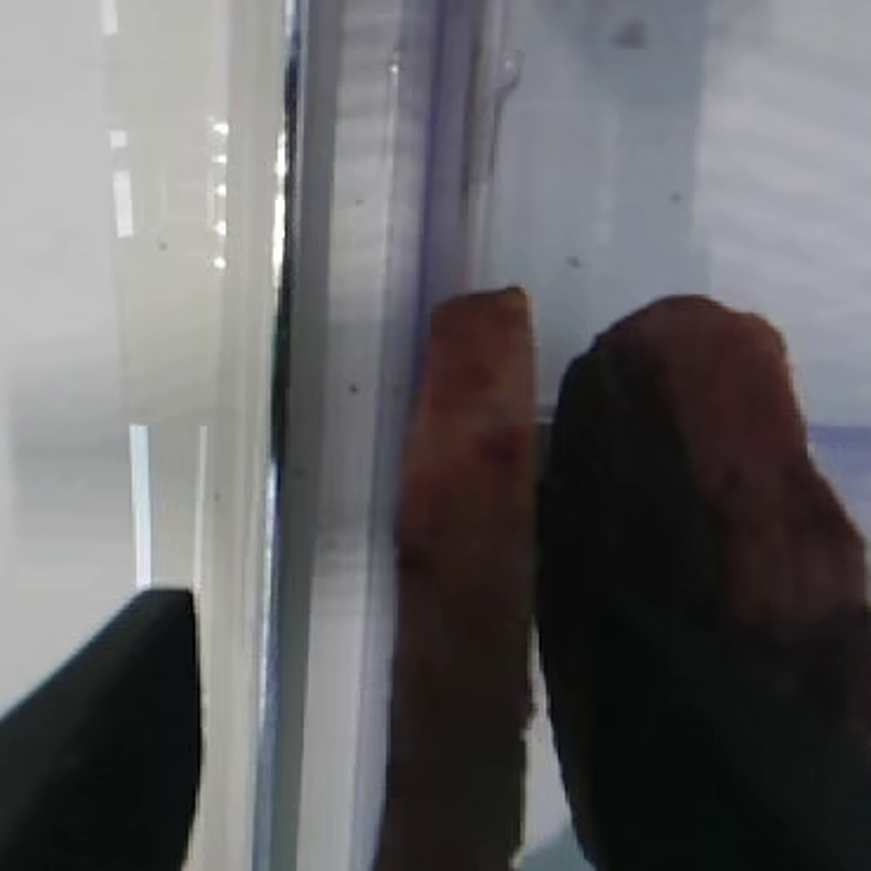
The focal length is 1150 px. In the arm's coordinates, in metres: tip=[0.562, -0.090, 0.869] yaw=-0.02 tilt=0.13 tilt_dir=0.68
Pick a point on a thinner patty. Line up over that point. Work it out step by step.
Thinner patty: pixel (453, 653)
Going straight down, the gripper lands at: (393, 651)
Error right in the picture ≈ 0.006 m
Error up in the picture ≈ 0.001 m
Picture right, in the arm's axes = (cos(yaw), sin(yaw)) = (cos(-0.02), sin(-0.02)) = (1.000, -0.020)
Picture up, in the arm's axes = (-sin(yaw), cos(yaw)) = (0.020, 1.000)
Move = error right · picture right + error up · picture up = 0.006 · (1.000, -0.020) + 0.001 · (0.020, 1.000) = (0.006, 0.001) m
New position = tip + move = (0.562, -0.090) + (0.006, 0.001) = (0.568, -0.089) m
Length of the move = √(0.006² + 0.001²) = 0.006 m
Already lined up (within 0.02 m)? 0.006 < 0.02, so yes
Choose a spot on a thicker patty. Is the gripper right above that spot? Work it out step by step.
Thicker patty: pixel (700, 467)
Going straight down, the gripper lands at: (393, 651)
Error right in the picture ≈ 0.034 m
Error up in the picture ≈ 0.020 m
Picture right, in the arm's axes = (cos(yaw), sin(yaw)) = (cos(-0.02), sin(-0.02)) = (1.000, -0.020)
Picture up, in the arm's axes = (-sin(yaw), cos(yaw)) = (0.020, 1.000)
Move = error right · picture right + error up · picture up = 0.034 · (1.000, -0.020) + 0.020 · (0.020, 1.000) = (0.034, 0.019) m
New position = tip + move = (0.562, -0.090) + (0.034, 0.019) = (0.596, -0.071) m
Length of the move = √(0.034² + 0.019²) = 0.039 m
Lined up (within 0.02 m)? 0.039 ≥ 0.02, so no
